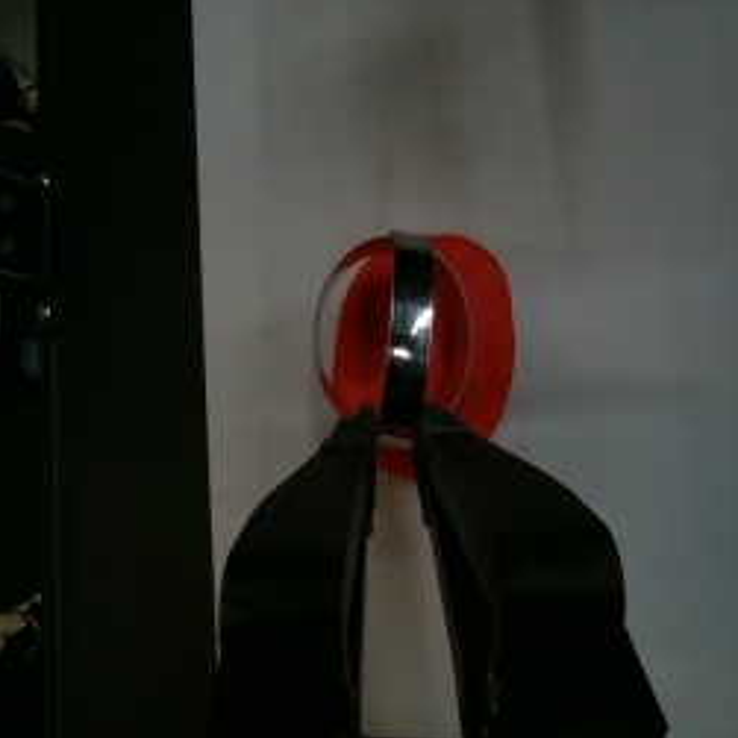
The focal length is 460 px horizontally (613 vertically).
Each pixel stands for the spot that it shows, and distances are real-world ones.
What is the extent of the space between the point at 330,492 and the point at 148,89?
239 millimetres

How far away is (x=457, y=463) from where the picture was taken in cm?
10.0

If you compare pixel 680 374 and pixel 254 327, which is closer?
pixel 680 374

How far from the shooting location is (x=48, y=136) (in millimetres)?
268

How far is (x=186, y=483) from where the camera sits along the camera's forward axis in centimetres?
22.9

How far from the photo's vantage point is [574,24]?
198 millimetres

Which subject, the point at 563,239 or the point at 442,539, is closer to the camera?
the point at 442,539

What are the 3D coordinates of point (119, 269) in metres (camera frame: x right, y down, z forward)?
(-0.137, -0.041, 0.249)

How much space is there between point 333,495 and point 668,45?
7.92 inches

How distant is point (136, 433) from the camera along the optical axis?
0.785ft

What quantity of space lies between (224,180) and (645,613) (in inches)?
9.38

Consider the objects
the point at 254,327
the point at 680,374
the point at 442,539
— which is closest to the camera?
the point at 442,539

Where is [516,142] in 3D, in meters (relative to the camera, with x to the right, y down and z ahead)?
(0.064, -0.074, 0.200)

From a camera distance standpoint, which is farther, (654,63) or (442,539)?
(654,63)

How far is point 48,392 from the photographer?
0.256 metres

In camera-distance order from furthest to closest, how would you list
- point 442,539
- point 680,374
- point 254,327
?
point 254,327
point 680,374
point 442,539

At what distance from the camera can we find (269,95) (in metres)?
0.233

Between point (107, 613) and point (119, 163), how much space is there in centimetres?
18.2

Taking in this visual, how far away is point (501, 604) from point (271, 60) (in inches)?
9.02

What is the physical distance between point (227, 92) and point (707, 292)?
0.231m

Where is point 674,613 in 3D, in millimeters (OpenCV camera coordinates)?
(117, 70, 174)

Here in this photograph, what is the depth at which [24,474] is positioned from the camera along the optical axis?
0.258m

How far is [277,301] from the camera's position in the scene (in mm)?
224
